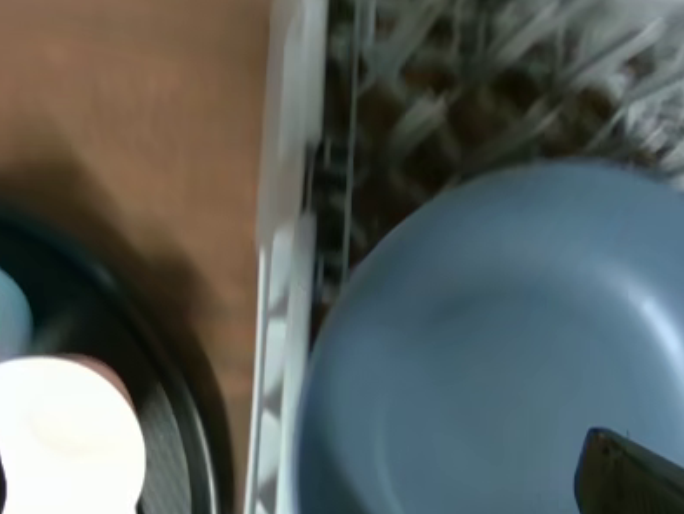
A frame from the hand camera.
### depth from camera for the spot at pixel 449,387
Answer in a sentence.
The spot at pixel 449,387 appears at a camera distance of 9.3 inches.

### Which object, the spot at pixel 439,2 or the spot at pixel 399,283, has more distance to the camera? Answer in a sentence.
Comparing the spot at pixel 439,2 with the spot at pixel 399,283, the object at greater depth is the spot at pixel 439,2.

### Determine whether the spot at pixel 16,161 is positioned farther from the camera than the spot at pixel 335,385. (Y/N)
Y

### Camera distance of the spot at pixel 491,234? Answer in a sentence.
The estimated depth of the spot at pixel 491,234 from the camera is 9.0 inches.

